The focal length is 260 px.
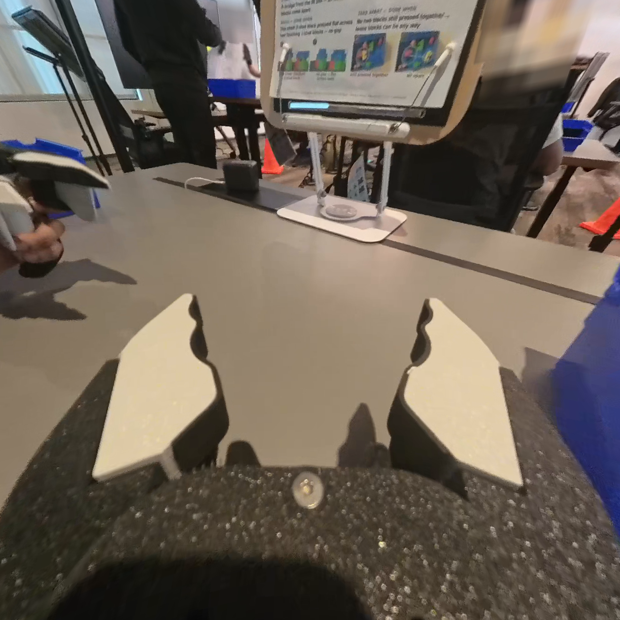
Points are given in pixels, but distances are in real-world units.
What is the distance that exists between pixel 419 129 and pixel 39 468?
449mm

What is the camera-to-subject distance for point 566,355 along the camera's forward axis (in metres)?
0.23

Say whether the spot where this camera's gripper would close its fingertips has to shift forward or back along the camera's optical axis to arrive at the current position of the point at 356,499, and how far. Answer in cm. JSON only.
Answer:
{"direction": "back", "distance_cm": 9.6}

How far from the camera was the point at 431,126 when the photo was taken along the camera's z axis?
13.30 inches

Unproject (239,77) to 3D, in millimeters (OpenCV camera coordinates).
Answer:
(-652, -2144, 2394)

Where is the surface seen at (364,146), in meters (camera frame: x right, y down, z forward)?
(0.349, -1.041, 1.659)

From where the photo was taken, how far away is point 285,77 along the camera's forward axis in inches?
16.30

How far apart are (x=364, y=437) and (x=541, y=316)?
0.864 feet

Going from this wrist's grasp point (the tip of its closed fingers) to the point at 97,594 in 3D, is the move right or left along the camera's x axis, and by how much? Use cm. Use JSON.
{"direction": "left", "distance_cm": 3.1}

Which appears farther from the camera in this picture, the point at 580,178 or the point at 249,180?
the point at 580,178

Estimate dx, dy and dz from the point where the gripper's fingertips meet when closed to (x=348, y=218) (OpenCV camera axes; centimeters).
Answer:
(7.2, -16.5, 34.9)

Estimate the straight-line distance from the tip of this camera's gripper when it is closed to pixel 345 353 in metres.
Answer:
0.12

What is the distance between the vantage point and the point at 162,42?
139.9cm

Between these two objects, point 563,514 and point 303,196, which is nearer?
point 563,514

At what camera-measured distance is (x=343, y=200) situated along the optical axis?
59.1cm

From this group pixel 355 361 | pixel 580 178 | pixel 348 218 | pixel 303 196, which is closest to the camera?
pixel 355 361

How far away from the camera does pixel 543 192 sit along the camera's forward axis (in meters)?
3.03

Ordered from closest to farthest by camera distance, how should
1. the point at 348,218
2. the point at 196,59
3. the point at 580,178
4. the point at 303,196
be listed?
the point at 348,218 < the point at 303,196 < the point at 196,59 < the point at 580,178

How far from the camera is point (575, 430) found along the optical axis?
0.17 meters

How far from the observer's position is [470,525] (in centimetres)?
4.5

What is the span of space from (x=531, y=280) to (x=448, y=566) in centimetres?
42.8

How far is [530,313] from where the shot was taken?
0.30 metres

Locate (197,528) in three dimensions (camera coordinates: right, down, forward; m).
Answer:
(-0.019, 0.037, 0.044)

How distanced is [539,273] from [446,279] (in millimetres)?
142

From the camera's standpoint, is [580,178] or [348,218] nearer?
[348,218]

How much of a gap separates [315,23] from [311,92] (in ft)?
0.25

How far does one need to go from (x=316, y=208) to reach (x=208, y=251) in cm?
25.5
